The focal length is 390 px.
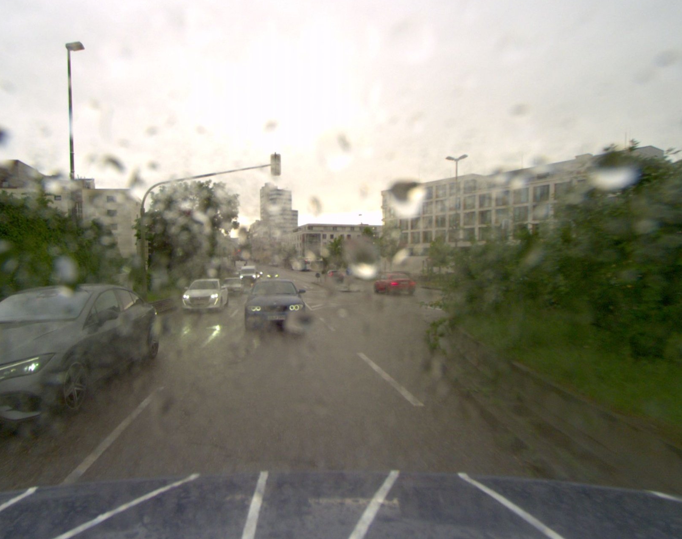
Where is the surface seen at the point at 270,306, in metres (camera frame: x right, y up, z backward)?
(-2.02, -1.02, -10.28)

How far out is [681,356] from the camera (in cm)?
414

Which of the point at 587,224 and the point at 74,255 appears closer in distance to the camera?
the point at 587,224

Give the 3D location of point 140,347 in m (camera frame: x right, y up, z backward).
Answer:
(-3.53, -1.36, -6.13)

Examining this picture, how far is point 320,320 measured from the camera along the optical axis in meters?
13.6

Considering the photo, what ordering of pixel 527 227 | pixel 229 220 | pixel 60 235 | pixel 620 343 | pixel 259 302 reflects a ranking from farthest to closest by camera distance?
pixel 229 220, pixel 60 235, pixel 259 302, pixel 527 227, pixel 620 343

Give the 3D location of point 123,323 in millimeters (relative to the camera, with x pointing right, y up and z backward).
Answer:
(-3577, -869, -5679)

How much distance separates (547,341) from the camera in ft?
19.3

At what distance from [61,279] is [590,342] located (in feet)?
41.0

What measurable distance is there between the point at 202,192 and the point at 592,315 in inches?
1201

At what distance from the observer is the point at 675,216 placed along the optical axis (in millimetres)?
4201

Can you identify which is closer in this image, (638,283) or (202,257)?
(638,283)

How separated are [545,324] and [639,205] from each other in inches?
116

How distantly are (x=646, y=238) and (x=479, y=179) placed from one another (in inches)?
3453

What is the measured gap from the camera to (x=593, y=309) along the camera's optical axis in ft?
14.8

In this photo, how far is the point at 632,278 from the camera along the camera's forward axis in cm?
436

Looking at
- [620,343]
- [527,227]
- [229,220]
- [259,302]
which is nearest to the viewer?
[620,343]

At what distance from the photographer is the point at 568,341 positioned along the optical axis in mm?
5956

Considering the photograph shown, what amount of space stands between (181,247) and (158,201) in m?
4.57

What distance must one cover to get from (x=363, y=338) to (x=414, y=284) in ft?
51.0

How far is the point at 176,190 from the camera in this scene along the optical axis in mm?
30893

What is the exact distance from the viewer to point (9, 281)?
823 centimetres

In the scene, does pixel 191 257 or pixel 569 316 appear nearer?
pixel 569 316
